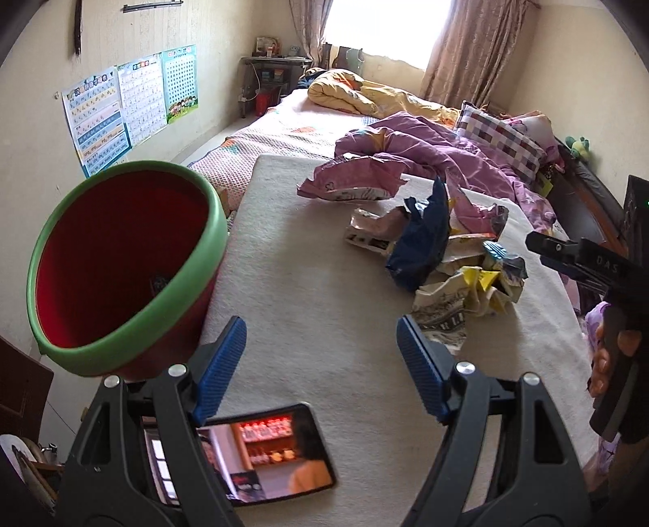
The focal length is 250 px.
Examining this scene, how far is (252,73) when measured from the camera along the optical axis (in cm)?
215.1

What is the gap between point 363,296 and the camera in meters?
0.23

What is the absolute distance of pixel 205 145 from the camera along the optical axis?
1947mm

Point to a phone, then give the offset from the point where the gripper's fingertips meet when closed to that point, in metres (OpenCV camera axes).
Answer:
(252, 458), offset (-0.048, 0.104, -0.009)

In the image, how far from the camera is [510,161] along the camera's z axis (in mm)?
1238

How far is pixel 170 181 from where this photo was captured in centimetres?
24.2

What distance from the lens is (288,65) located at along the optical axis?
2.16 meters

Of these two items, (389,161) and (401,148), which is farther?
(401,148)

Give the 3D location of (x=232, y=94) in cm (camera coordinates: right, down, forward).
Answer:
(-94.3, -166.2, 208.6)

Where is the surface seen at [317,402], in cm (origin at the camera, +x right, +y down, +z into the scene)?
(-0.4, 11.2, 16.4)

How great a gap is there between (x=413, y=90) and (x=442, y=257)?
2856 mm

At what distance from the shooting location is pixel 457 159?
1.00m

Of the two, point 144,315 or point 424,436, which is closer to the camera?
point 144,315

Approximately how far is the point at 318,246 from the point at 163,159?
73.53 inches

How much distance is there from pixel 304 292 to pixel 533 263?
38.6cm

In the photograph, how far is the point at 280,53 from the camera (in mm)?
2167

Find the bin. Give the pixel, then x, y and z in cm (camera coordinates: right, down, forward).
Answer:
(122,268), at (-29.6, 2.1, 28.0)

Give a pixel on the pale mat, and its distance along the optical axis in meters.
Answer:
(308, 292), 0.225 meters

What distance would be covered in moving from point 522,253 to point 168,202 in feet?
1.75

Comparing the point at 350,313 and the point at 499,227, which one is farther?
the point at 499,227
